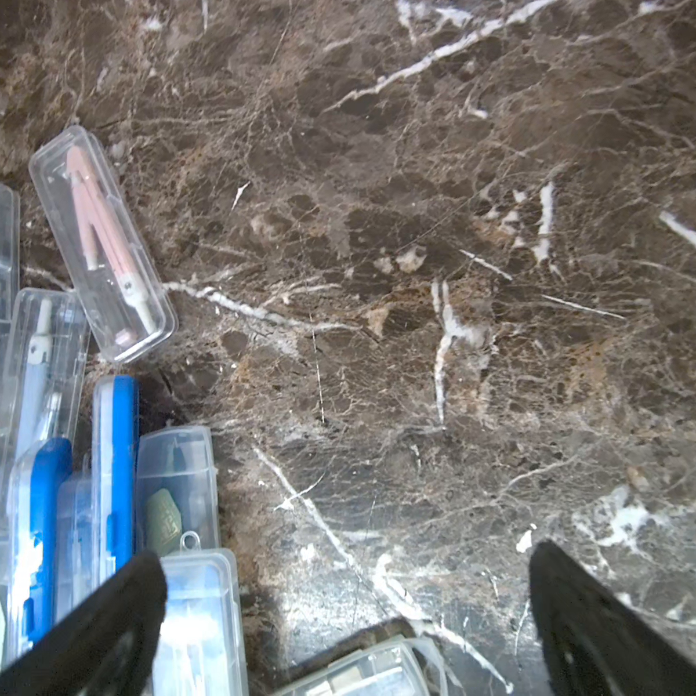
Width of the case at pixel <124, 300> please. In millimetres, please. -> 47mm.
